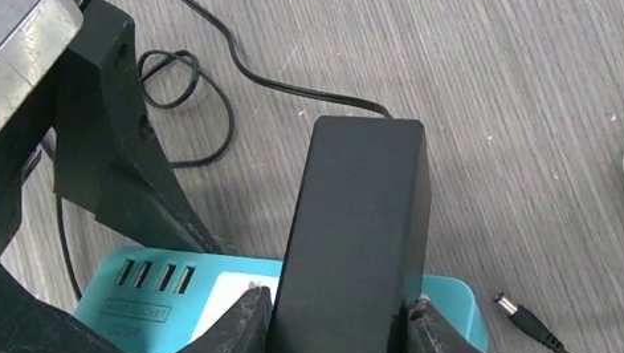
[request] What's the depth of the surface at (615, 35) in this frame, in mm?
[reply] 247
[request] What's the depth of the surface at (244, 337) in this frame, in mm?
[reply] 109
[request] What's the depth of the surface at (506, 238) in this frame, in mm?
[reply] 240
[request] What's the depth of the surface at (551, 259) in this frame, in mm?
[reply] 235
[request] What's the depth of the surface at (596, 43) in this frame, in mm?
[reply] 248
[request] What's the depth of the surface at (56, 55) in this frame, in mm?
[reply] 110
